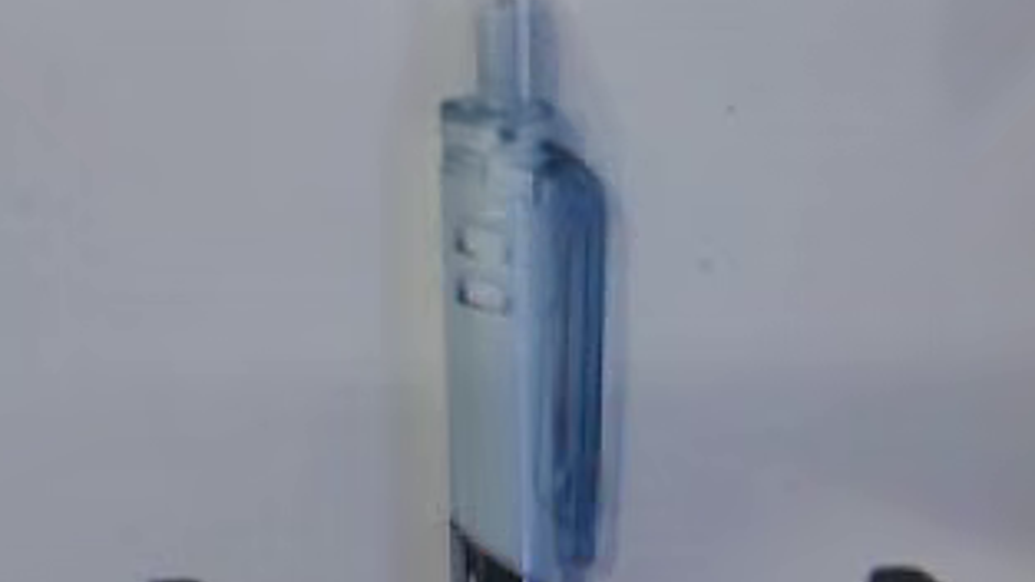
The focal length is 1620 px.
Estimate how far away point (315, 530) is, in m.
0.169
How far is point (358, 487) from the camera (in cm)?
16.7
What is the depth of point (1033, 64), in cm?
15.7
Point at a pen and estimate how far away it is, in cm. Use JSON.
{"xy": [520, 193], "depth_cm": 15.1}
